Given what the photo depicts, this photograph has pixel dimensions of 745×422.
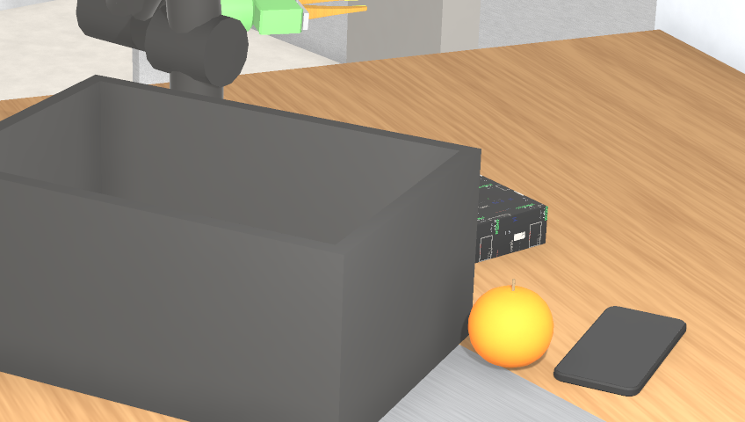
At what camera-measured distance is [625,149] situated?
7.296 ft

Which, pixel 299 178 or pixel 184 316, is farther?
pixel 299 178

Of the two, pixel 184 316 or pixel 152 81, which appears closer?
pixel 184 316

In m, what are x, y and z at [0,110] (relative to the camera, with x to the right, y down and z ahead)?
(-0.412, -0.111, 2.274)

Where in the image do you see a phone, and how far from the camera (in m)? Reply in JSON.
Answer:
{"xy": [620, 351], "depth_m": 1.737}

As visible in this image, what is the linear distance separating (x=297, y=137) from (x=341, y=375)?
0.306 m

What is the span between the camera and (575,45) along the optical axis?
257.4 cm

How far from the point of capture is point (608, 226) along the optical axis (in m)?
2.018

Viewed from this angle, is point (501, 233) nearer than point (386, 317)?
No

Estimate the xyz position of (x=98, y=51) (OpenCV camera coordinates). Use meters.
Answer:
(-0.718, -0.418, 5.383)

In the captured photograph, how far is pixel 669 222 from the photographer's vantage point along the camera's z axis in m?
2.032

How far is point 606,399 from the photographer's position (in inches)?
65.77

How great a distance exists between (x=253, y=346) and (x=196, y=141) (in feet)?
1.040

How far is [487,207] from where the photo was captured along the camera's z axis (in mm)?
1948

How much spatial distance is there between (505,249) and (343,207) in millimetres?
225

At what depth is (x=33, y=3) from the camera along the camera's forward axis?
5763 mm

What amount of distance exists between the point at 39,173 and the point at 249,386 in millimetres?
332

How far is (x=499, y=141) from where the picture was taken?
2233 mm
